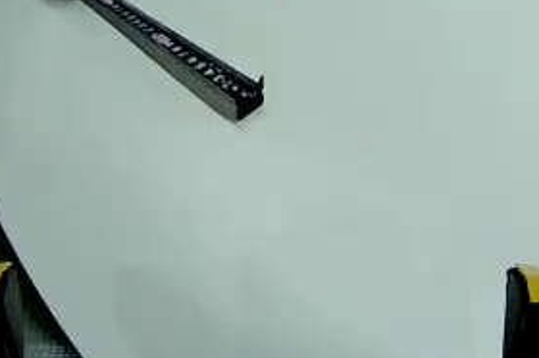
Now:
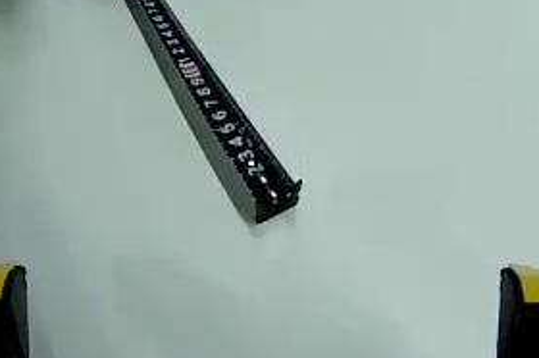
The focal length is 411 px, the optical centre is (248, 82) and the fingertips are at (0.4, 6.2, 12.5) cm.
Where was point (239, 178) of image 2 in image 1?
[219, 92]
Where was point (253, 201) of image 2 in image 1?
[232, 103]
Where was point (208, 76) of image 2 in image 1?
[176, 38]
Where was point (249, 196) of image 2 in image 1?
[229, 103]
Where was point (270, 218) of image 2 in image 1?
[248, 114]
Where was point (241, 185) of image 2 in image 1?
[222, 97]
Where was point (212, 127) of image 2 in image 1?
[191, 68]
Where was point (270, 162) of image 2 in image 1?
[236, 77]
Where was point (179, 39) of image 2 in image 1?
[147, 22]
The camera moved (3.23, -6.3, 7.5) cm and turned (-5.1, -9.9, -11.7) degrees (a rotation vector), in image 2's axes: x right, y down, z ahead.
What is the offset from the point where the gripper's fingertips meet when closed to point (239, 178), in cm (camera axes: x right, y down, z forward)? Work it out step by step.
Same point in image 1: (219, 92)
Lens distortion: small
Without the rotation = (219, 92) rotated by (5.1, 9.9, 11.7) degrees = (292, 57)
Disparity in y = 57 - 178 = -121 px
Pixels from centre = 57 - 82 = -25 px
Depth = (focal length * move down - pixels from centre * move ahead) / disparity = (411 * (-6.3) - (-25) * 7.5) / (-121) = (-2589.3 - (-187.5)) / (-121) = -2401.8 / (-121) = 19.8 cm
Right of the camera = (x - centre x) * depth / focal length = (239 - 248) * 19.8 / 411 = -0.4 cm
Down from the camera = (y - centre y) * depth / focal length = (178 - 82) * 19.8 / 411 = 4.6 cm
From the fingertips = (right, down, depth) - fingertips = (-0.4, 4.6, 19.8) - (0.4, 6.2, 12.5) = (-0.8, -1.6, 7.3) cm
Would closing now pinch that exact spot? no
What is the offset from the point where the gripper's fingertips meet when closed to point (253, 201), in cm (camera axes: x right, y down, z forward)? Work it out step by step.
Same point in image 1: (232, 103)
Lens distortion: small
Without the rotation = (232, 103) rotated by (5.1, 9.9, 11.7) degrees = (303, 70)
Disparity in y = 70 - 201 = -131 px
Pixels from centre = 70 - 82 = -12 px
Depth = (focal length * move down - pixels from centre * move ahead) / disparity = (411 * (-6.3) - (-12) * 7.5) / (-131) = (-2589.3 - (-90)) / (-131) = -2499.3 / (-131) = 19.1 cm
Right of the camera ~ 0.2 cm
Down from the camera ~ 5.7 cm
From the fingertips = (right, down, depth) - fingertips = (0.2, 5.7, 19.1) - (0.4, 6.2, 12.5) = (-0.2, -0.5, 6.6) cm
Would closing now pinch that exact spot? no
